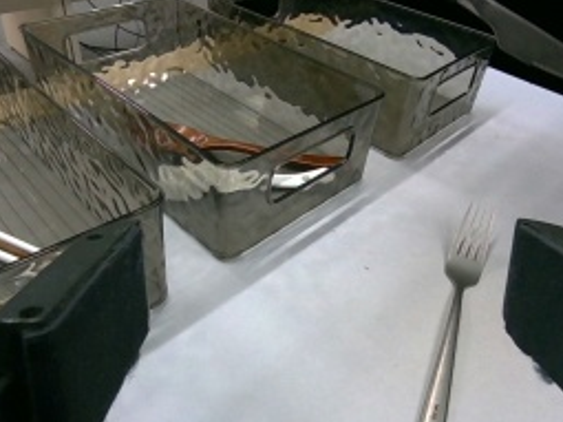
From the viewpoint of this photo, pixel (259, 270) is 30.7cm away.
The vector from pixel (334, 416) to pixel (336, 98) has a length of 23.7cm.
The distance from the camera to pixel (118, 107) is 31.9cm.
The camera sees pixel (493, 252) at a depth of 33.8cm.
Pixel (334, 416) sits 23.7cm from the camera.
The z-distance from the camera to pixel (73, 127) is 29.2cm.
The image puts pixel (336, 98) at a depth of 37.7cm.
